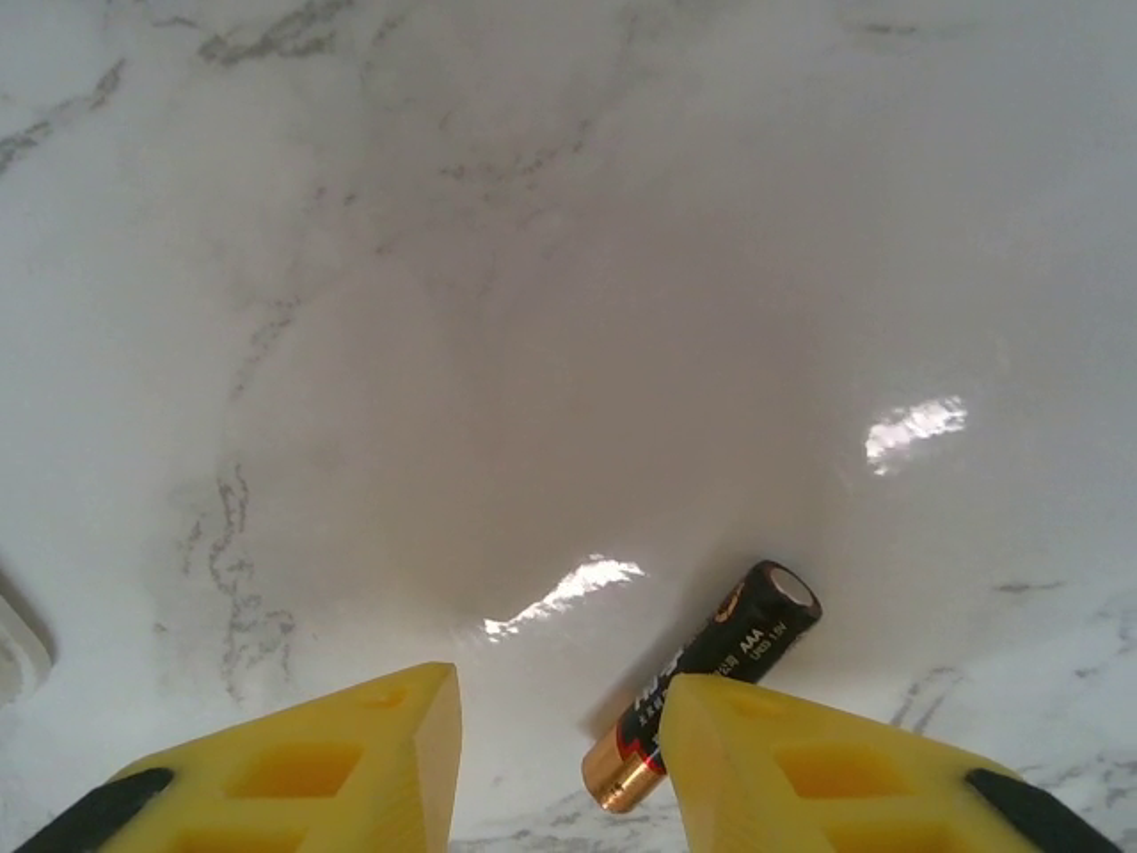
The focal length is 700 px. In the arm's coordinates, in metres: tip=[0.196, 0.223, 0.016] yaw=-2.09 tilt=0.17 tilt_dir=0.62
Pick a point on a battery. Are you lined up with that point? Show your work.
Battery: at (771, 608)
Where the gripper would land: (582, 657)
Offset right in the image ≈ 0.026 m
Offset up in the image ≈ 0.016 m
Image right, in the arm's axes = (cos(yaw), sin(yaw)) = (cos(-2.09), sin(-2.09)) = (-0.496, -0.868)
Image up, in the arm's axes = (-sin(yaw), cos(yaw)) = (0.868, -0.496)
Move = offset right · image right + offset up · image up = 0.026 · (-0.496, -0.868) + 0.016 · (0.868, -0.496) = (0.001, -0.031) m
Goal = tip + move = (0.196, 0.223) + (0.001, -0.031) = (0.197, 0.192) m
Distance to move = √(0.001² + (-0.031)²) = 0.031 m
Lined up (within 0.02 m)? 0.031 ≥ 0.02, so no
